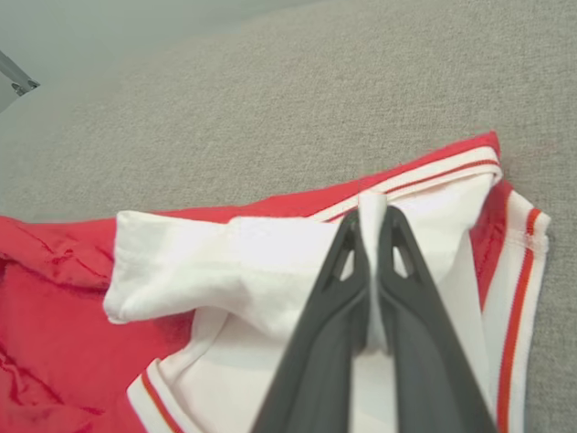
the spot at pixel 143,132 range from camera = 36.1 cm
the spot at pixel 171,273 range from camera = 17.0 cm
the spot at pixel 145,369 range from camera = 19.9 cm
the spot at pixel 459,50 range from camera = 24.1 cm
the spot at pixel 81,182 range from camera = 36.1 cm
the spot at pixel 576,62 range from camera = 19.5 cm
